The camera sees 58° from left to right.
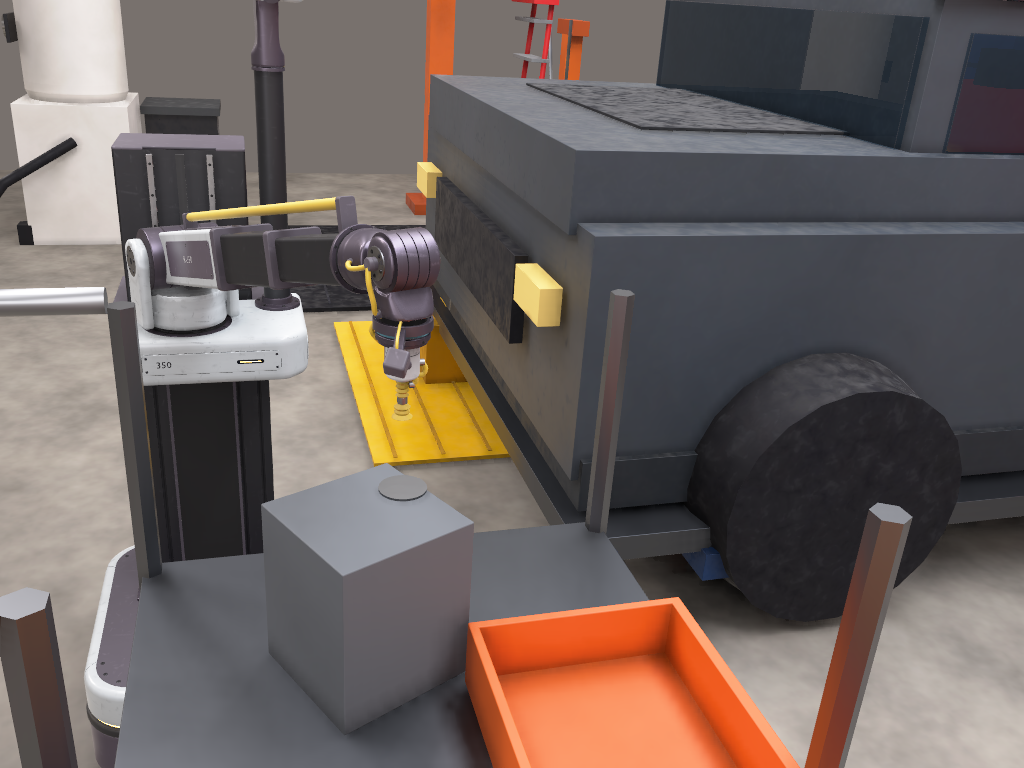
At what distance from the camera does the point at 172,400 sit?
1937mm

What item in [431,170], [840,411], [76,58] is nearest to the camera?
[840,411]

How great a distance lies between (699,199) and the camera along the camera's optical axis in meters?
2.23

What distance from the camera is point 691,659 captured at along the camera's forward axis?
1.13 m

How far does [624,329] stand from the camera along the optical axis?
4.411ft

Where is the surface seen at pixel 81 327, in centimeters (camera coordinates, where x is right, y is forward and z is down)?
(-197.9, 421.8, -26.0)

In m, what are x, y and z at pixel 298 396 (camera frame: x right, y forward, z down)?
(-0.855, 3.675, 0.050)

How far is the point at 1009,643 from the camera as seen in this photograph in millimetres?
2497

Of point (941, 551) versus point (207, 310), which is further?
point (941, 551)

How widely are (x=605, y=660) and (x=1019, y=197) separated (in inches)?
78.91

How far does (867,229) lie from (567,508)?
103.6 cm

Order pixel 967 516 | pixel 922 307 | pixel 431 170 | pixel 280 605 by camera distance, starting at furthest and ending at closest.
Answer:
pixel 431 170 > pixel 967 516 > pixel 922 307 > pixel 280 605

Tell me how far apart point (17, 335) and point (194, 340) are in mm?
2908

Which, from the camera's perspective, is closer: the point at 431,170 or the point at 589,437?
the point at 589,437

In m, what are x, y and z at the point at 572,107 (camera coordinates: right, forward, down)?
(0.190, 2.880, -0.868)

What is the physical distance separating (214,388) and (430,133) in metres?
2.15

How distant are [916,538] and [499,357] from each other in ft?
4.30

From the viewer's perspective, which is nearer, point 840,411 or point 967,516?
point 840,411

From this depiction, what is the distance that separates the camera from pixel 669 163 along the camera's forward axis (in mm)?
2173

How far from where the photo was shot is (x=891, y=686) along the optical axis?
2.31 m

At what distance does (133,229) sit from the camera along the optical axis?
179.4 centimetres

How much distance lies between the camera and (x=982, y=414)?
8.537 feet

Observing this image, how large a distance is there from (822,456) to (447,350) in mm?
1874
